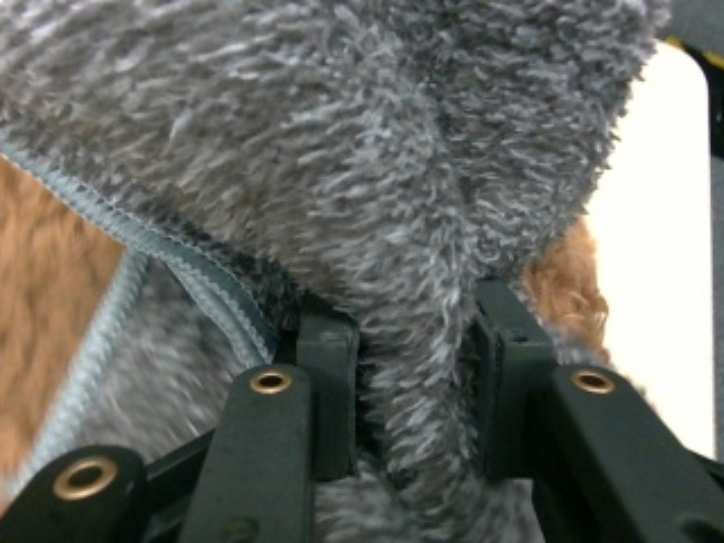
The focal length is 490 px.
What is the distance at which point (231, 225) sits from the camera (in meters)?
0.076

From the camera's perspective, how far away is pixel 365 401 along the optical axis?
8.3 centimetres

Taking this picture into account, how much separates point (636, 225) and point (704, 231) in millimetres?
48

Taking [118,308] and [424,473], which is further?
[118,308]

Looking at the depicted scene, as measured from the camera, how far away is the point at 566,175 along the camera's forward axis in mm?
89

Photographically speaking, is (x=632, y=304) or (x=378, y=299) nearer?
(x=378, y=299)

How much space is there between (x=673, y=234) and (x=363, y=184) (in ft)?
0.942

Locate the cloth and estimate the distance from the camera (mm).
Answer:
[333, 145], 71 mm

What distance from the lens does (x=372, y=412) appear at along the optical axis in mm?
83

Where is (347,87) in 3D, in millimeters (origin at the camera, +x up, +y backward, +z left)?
(27, -71, 2)

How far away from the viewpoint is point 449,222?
8.0 cm

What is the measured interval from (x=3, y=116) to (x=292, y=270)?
0.148 ft

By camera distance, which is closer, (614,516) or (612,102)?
(614,516)

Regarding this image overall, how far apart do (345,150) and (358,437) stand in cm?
4.8

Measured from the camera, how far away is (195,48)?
0.210 ft

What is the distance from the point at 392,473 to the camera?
81mm

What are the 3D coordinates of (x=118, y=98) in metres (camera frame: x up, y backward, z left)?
(0.023, -0.065, 0.032)

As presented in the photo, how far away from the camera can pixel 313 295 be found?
0.283ft
